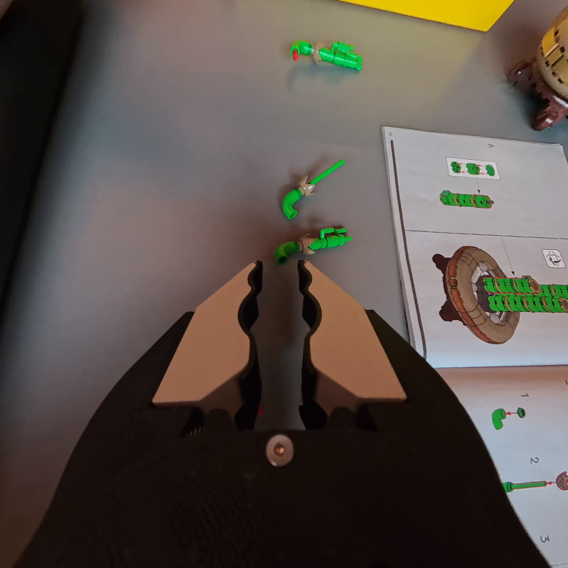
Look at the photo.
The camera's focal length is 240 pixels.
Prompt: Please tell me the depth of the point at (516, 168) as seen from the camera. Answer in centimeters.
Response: roughly 21.1 cm

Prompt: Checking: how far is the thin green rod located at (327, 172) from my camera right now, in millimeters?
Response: roughly 174 mm

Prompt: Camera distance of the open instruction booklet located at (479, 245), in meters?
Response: roughly 0.186 m

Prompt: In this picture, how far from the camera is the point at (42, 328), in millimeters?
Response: roughly 137 mm

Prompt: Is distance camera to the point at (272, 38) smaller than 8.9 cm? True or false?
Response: false

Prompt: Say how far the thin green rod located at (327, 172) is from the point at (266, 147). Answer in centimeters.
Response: roughly 5.4 cm

